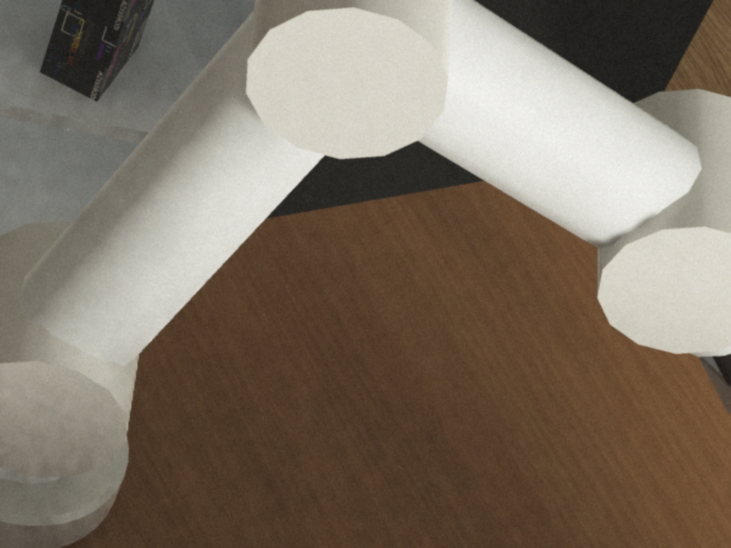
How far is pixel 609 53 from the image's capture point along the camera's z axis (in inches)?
131.90

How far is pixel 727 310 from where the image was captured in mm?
1574

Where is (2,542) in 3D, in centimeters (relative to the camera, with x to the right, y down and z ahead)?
(-21.8, 16.1, 168.2)

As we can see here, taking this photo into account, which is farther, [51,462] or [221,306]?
[221,306]

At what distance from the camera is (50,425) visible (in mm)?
1619

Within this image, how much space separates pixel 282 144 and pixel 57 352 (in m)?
0.209

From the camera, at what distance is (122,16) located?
103.31 inches

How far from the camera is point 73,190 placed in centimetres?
290.7

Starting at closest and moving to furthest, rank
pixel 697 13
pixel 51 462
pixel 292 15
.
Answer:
pixel 292 15, pixel 51 462, pixel 697 13

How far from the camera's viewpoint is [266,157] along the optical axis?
147.8 cm

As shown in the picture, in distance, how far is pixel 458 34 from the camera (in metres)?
1.447

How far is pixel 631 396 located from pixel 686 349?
13.60 inches

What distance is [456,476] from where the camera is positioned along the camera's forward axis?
1844 mm

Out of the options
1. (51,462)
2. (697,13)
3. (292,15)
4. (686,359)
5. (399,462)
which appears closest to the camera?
(292,15)

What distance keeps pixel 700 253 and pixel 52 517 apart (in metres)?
0.425

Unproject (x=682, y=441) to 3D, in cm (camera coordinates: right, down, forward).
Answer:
(21.9, 11.5, 192.9)

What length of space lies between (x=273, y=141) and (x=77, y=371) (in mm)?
206

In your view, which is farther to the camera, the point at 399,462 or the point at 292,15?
the point at 399,462

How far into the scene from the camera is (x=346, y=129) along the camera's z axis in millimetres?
1437

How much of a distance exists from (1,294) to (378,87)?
32.2 centimetres

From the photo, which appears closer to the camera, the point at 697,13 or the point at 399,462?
the point at 399,462

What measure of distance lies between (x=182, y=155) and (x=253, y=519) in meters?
0.347

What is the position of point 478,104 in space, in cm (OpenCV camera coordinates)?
(5.9, -8.9, 146.2)
